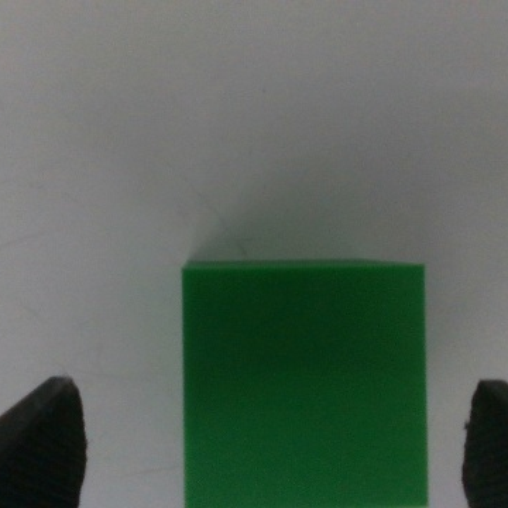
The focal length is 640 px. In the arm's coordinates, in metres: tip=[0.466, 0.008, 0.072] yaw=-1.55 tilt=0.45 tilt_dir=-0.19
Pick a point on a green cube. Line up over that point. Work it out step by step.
Green cube: pixel (304, 381)
Where the gripper would land: (266, 423)
Gap right in the picture ~ 0.007 m
Gap up in the picture ~ 0.009 m
Picture right, in the arm's axes = (cos(yaw), sin(yaw)) = (cos(-1.55), sin(-1.55)) = (0.021, -1.000)
Picture up, in the arm's axes = (-sin(yaw), cos(yaw)) = (1.000, 0.021)
Move = gap right * picture right + gap up * picture up = 0.007 * (0.021, -1.000) + 0.009 * (1.000, 0.021) = (0.009, -0.007) m
New position = tip + move = (0.466, 0.008) + (0.009, -0.007) = (0.475, 0.001) m
Distance to move = sqrt(0.009**2 + (-0.007)**2) = 0.011 m
Already lined up (within 0.02 m)? 0.011 < 0.02, so yes
